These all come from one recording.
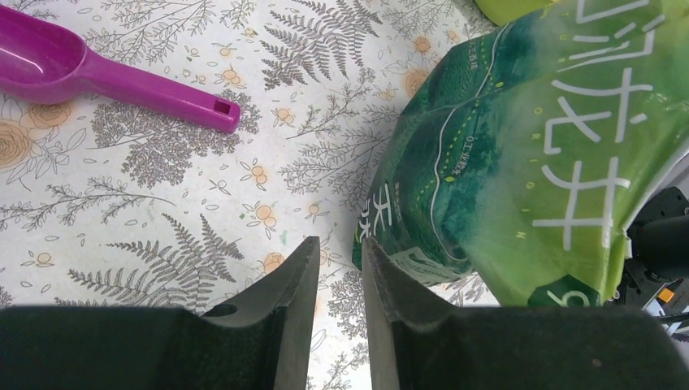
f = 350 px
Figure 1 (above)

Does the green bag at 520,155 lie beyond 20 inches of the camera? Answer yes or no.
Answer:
No
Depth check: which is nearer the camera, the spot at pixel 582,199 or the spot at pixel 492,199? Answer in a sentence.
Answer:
The spot at pixel 582,199 is closer to the camera.
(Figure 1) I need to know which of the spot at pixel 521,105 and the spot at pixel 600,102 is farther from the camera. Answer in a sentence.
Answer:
The more distant is the spot at pixel 521,105.
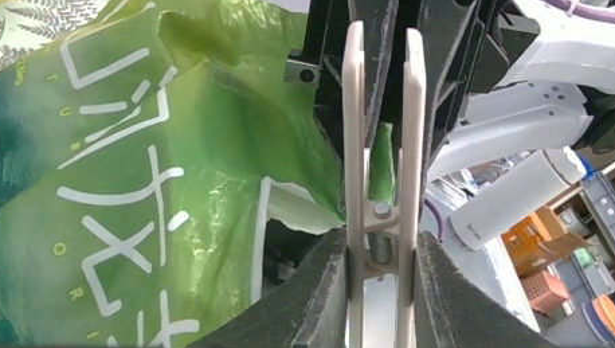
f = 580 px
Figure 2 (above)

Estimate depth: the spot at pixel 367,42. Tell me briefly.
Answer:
Roughly 7.5 inches from the viewpoint.
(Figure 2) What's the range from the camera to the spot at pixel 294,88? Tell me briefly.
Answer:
Roughly 9.9 inches.
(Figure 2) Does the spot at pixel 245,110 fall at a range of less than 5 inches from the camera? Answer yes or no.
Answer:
No
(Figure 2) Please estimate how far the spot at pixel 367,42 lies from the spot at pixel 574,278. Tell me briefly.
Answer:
165.9 inches
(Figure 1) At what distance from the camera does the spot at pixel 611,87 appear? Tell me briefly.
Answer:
Depth: 6.5 inches.
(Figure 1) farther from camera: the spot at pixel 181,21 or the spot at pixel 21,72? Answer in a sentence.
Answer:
I'd go with the spot at pixel 181,21.
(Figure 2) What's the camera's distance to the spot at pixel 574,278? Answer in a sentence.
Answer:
That's 152.8 inches.
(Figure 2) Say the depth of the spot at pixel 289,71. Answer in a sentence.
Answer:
It's about 9.7 inches away.
